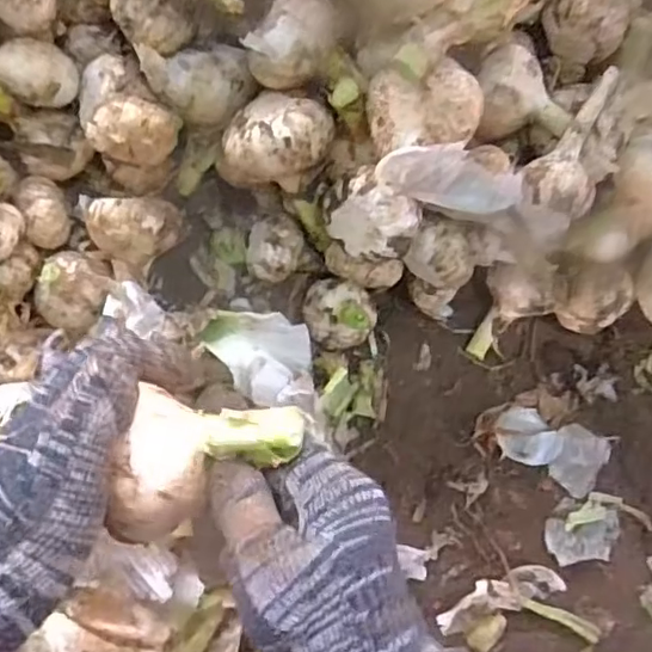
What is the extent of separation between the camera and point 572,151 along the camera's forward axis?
38.9cm

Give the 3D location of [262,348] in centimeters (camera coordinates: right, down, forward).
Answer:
(-4.1, 1.4, 43.8)

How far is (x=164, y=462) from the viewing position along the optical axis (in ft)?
0.87

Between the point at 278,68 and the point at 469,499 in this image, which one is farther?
the point at 469,499

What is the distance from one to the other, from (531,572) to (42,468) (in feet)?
1.21

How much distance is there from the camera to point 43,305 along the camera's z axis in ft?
1.36

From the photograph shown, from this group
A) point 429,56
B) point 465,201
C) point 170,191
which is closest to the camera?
point 429,56

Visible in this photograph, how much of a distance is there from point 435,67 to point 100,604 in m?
0.34

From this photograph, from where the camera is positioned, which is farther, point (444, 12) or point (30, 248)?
point (30, 248)

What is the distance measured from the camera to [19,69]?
38.2 centimetres

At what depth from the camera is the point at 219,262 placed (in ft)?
1.47

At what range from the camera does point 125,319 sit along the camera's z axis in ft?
1.37

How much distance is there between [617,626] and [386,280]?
1.010ft

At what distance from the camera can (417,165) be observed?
0.35m

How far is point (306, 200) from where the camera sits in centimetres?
41.5

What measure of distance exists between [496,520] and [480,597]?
0.05 metres

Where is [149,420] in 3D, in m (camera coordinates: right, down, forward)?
(-0.071, 0.038, 0.270)

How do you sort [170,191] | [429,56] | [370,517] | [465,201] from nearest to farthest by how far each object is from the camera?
[370,517], [429,56], [465,201], [170,191]

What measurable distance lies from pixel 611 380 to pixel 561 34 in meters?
0.25

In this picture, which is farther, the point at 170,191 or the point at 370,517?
the point at 170,191

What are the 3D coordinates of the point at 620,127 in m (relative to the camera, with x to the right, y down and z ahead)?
(0.172, -0.116, 0.406)

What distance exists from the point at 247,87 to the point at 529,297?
224 millimetres

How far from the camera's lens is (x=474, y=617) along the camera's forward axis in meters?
0.48
